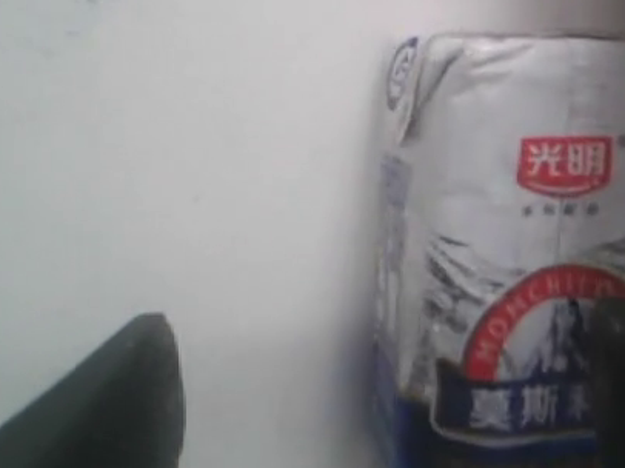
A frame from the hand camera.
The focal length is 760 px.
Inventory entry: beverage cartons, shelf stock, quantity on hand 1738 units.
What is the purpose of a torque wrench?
A torque wrench is used to tighten a fastener to a specified torque.
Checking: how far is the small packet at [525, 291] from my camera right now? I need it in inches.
5.2 inches
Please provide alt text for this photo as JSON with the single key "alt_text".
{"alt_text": "A white and blue carton with red Chinese branding on a plain white surface, with dark gripper fingers at the edges."}
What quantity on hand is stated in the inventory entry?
1738 units
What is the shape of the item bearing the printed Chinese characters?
It is a rectangular box with slightly crumpled edges.
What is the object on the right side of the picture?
A drink carton
